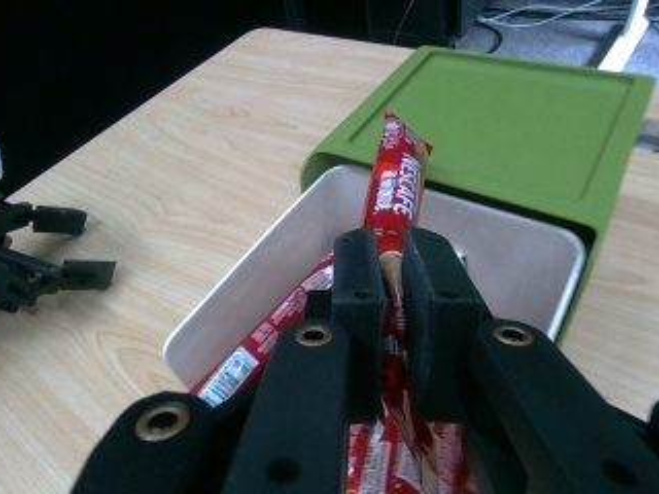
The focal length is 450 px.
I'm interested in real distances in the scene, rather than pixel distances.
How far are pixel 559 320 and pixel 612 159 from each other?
0.083 metres

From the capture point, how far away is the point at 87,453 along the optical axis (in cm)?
28.3

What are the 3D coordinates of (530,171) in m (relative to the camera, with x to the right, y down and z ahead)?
(0.091, -0.034, 0.199)

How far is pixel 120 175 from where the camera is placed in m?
0.484

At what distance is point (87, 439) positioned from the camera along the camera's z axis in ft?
0.950

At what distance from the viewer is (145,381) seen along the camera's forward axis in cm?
31.1

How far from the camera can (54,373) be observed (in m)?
0.329

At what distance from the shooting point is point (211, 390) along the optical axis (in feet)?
0.652

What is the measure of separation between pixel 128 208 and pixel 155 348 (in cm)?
17.6

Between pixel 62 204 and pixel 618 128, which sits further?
pixel 62 204

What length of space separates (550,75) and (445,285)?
227mm

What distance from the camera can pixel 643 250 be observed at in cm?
30.8

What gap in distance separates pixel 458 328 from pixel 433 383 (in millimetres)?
11

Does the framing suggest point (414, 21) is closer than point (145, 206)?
No

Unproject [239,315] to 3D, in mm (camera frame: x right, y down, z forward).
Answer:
(-43, 34, 219)

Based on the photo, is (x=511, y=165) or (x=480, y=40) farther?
(x=480, y=40)

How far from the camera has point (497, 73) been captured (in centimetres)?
26.2

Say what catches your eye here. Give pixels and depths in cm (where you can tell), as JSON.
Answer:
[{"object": "green lid", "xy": [513, 114], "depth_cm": 23.1}, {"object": "white tray", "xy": [262, 264], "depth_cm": 22.1}, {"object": "red sachet", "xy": [400, 194]}]
